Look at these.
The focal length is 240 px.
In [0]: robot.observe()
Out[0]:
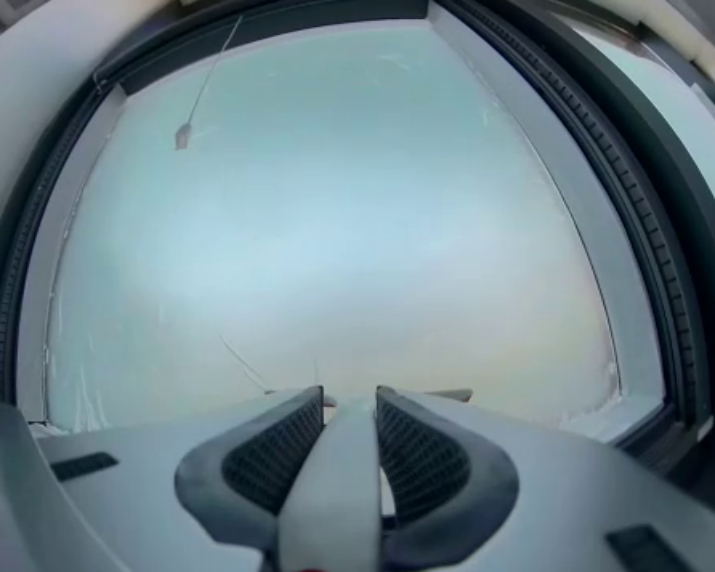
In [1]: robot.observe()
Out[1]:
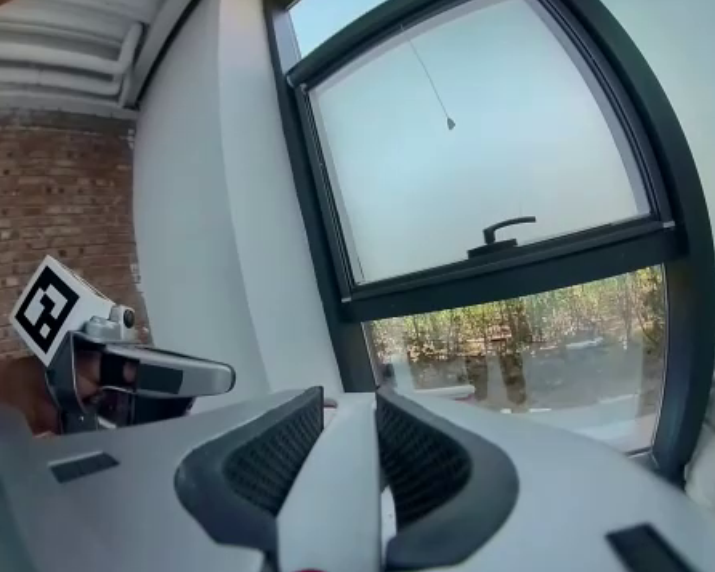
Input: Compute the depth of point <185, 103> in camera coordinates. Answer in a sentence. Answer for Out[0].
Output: I'd estimate 12.6 inches.
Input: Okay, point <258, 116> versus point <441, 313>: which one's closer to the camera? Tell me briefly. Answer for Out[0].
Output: point <441, 313>
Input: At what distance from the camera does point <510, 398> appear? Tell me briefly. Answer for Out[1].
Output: Roughly 24.8 inches from the viewpoint.
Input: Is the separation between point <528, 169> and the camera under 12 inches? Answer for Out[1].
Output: no
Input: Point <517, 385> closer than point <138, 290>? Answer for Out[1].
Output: yes
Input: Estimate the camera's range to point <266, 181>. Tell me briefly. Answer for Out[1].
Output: Close to 24.1 inches.
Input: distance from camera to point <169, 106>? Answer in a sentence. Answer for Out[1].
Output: Its depth is about 27.6 inches.
